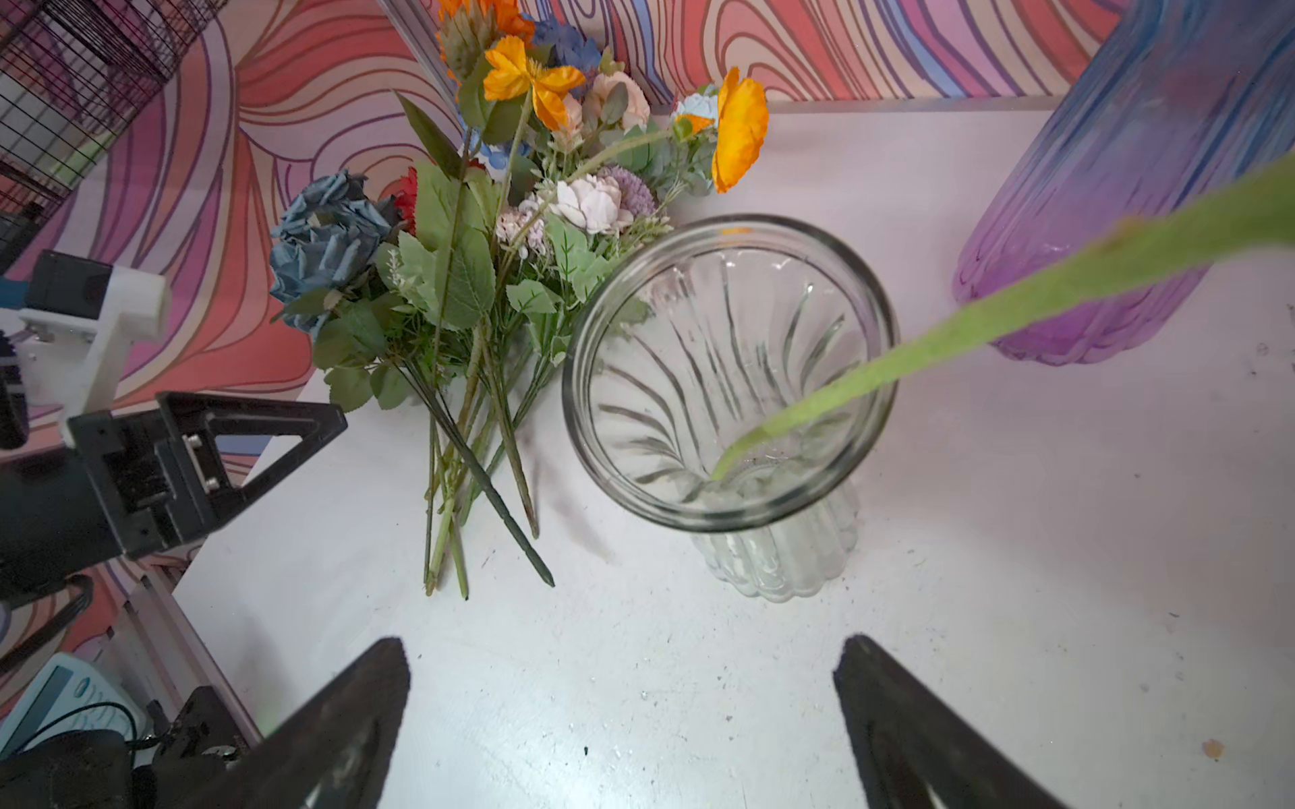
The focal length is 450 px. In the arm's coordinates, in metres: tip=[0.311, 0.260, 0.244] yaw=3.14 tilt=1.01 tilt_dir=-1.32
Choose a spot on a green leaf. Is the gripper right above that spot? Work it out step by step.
Green leaf: pixel (442, 153)
Where the gripper would land: (751, 662)
Gap right in the image ~ -0.182 m
Gap up in the image ~ 0.351 m
Image right, in the arm's axes = (cos(yaw), sin(yaw)) = (cos(3.14), sin(3.14)) = (-1.000, 0.002)
Image up, in the arm's axes = (-sin(yaw), cos(yaw)) = (-0.002, -1.000)
Move = gap right * image right + gap up * image up = -0.182 * (-1.000, 0.002) + 0.351 * (-0.002, -1.000) = (0.181, -0.351) m
New position = tip + move = (0.311, 0.260) + (0.181, -0.351) = (0.492, -0.091) m
Length of the move = sqrt(0.181**2 + (-0.351)**2) = 0.395 m
Lined up (within 0.02 m)? 0.395 >= 0.02, so no
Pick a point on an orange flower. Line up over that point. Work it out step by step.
Orange flower: pixel (519, 74)
Where the gripper would land: (751, 662)
Gap right in the image ~ -0.099 m
Gap up in the image ~ 0.370 m
Image right, in the arm's axes = (cos(yaw), sin(yaw)) = (cos(3.14), sin(3.14)) = (-1.000, 0.002)
Image up, in the arm's axes = (-sin(yaw), cos(yaw)) = (-0.002, -1.000)
Move = gap right * image right + gap up * image up = -0.099 * (-1.000, 0.002) + 0.370 * (-0.002, -1.000) = (0.098, -0.370) m
New position = tip + move = (0.311, 0.260) + (0.098, -0.370) = (0.409, -0.110) m
Length of the move = sqrt(0.098**2 + (-0.370)**2) = 0.383 m
Lined up to begin with (within 0.02 m)? 0.383 >= 0.02, so no
